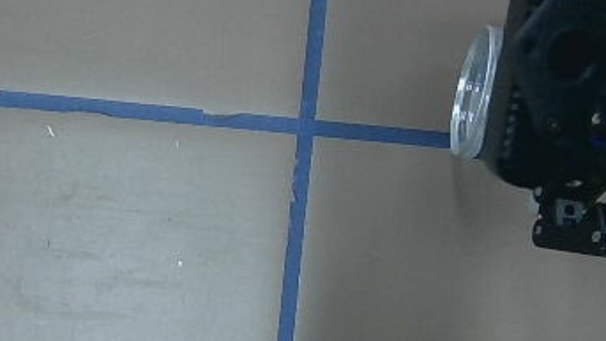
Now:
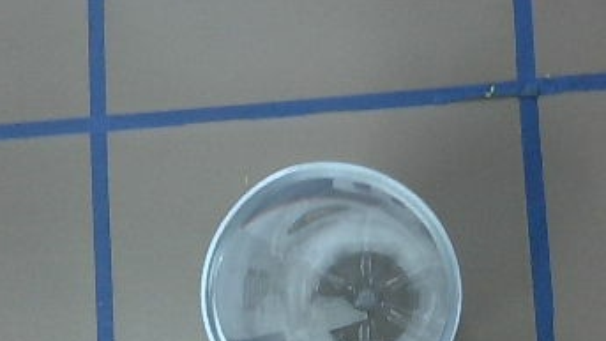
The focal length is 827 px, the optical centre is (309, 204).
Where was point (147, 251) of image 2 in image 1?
out of view
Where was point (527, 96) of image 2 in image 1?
out of view
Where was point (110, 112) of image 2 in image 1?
out of view
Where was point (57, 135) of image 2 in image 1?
out of view
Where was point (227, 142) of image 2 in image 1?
out of view
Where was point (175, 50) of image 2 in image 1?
out of view
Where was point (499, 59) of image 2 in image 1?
out of view
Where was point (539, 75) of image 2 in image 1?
out of view
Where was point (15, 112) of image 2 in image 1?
out of view
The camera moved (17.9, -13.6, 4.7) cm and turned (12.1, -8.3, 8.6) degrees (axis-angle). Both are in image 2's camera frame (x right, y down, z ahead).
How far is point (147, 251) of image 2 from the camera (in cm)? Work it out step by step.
Same point in image 1: out of view, so can't triangulate
Estimated depth ~ 46.8 cm
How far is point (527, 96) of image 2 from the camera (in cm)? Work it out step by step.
Same point in image 1: out of view, so can't triangulate
Estimated depth ~ 45.1 cm
